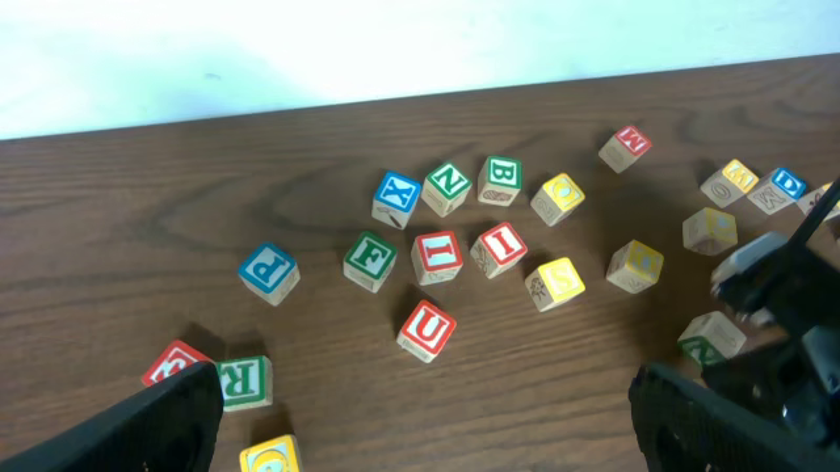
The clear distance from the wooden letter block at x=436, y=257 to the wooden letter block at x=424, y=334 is 2.4cm.
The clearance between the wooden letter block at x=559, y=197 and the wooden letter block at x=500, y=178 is 1.9cm.
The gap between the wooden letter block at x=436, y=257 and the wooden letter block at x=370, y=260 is 1.6cm.
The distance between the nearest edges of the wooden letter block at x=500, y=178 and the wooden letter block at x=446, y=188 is 1.4cm.
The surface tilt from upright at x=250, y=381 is 88 degrees.
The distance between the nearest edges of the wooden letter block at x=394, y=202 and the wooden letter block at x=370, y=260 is 2.7cm.
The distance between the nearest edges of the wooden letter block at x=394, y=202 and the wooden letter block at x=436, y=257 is 2.0cm.
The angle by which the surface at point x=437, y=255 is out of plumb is 87 degrees.
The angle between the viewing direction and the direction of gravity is 27 degrees.
